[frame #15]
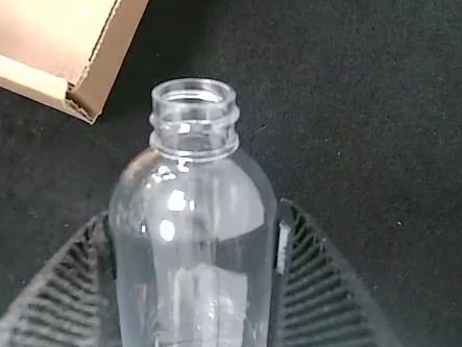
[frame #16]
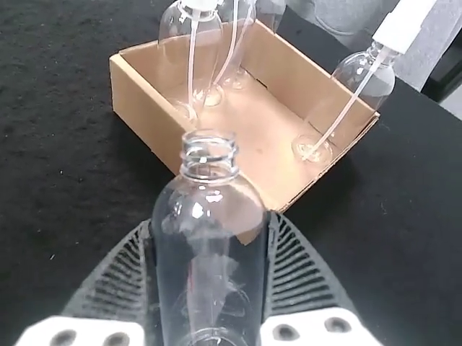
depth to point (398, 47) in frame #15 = 21 cm
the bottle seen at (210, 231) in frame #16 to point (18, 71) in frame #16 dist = 23 cm
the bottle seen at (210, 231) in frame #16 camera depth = 11 cm
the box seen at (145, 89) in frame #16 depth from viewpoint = 20 cm
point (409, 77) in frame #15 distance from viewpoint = 21 cm
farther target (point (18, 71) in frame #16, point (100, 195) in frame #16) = point (18, 71) in frame #16
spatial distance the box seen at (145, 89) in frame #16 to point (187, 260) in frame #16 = 13 cm
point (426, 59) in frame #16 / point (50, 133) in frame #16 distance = 53 cm
